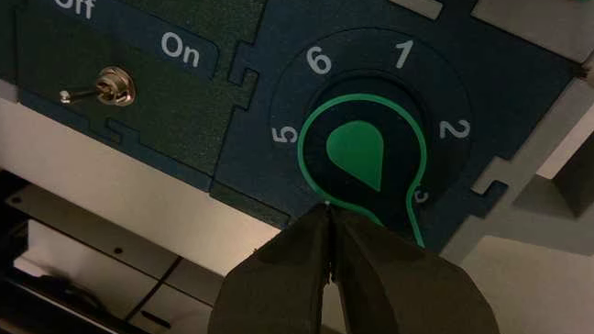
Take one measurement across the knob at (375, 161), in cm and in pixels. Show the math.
Physical size ≈ 4.1 cm
Edges: (298, 157), (426, 165)
Size in the image = √((426 − 298)² + (165 − 157)²) = 128 px
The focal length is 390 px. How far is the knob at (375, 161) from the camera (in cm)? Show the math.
Distance from the camera = focal length × physical size ÷ size in the image = 390 × 4.1 ÷ 128 = 12.5 cm
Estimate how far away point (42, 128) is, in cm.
29.7
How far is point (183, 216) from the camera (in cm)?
30.4
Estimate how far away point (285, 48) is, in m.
0.135
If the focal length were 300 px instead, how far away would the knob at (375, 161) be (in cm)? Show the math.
Distance from the camera = focal length × physical size ÷ size in the image = 300 × 4.1 ÷ 128 = 9.6 cm
